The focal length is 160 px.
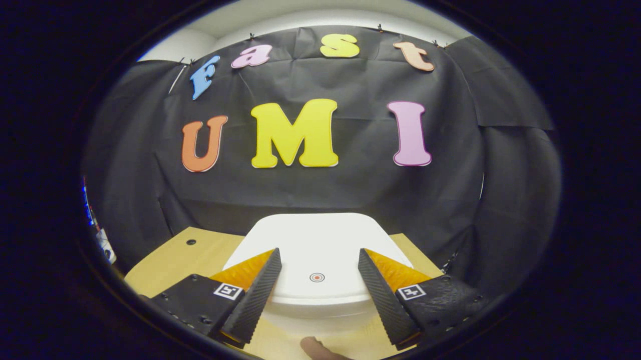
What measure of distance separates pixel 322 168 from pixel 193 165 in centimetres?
63.0

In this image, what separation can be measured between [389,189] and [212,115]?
88.2 cm

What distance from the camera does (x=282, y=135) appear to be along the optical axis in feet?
1.86

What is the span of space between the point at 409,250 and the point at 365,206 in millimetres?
294

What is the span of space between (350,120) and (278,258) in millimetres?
561

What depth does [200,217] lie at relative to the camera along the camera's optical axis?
0.64 metres

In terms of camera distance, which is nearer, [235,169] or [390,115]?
[390,115]

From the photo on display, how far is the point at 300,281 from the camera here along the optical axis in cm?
13.1

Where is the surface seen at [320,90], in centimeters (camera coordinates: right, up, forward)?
(-0.7, 43.1, 53.0)

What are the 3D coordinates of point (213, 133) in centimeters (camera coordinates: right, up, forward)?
(-50.1, 27.3, 56.7)

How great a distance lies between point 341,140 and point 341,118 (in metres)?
0.10

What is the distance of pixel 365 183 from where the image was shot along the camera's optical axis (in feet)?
1.92

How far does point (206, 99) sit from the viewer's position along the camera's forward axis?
531 mm

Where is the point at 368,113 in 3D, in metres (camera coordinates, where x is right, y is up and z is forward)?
(0.177, 0.314, 0.534)

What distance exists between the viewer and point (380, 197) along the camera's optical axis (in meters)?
0.59

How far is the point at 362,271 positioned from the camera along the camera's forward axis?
0.433ft

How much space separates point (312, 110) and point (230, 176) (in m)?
0.46

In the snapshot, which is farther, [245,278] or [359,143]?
[359,143]

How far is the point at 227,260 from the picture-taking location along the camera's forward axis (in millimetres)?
464

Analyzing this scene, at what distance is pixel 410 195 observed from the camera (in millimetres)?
589
